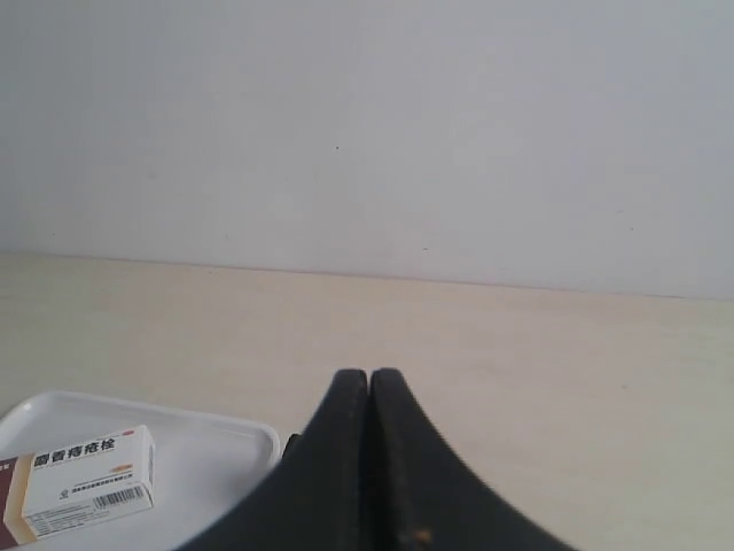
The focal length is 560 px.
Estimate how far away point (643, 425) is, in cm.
45.2
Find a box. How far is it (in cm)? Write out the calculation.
Position in the image: (84, 480)
Edges: (64, 447), (84, 524)
Span in pixels = √((84 − 64)² + (524 − 447)²) = 80 px
Actual span ≈ 6.2 cm
Depth = focal length × actual span ÷ span in pixels = 560 × 6.2 ÷ 80 = 43.4 cm
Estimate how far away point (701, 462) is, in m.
0.420
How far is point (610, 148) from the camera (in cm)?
51.7
